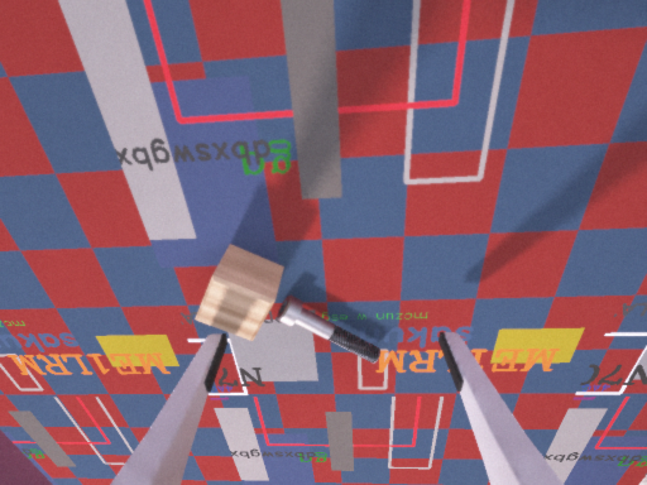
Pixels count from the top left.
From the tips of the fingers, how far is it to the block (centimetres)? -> 4.4 centimeters.
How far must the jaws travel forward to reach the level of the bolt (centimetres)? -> 0.9 centimeters.
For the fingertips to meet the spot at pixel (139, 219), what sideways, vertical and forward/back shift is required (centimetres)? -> Left: 7.8 centimeters; up: 4.4 centimeters; forward: 2.0 centimeters.
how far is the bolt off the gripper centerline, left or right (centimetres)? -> Left: 0.3 centimeters.
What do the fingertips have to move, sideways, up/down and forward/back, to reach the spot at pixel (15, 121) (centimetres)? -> Left: 11.2 centimeters; up: 8.2 centimeters; forward: 2.0 centimeters.
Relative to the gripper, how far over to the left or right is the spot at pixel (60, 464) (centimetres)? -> Left: 19.4 centimeters.
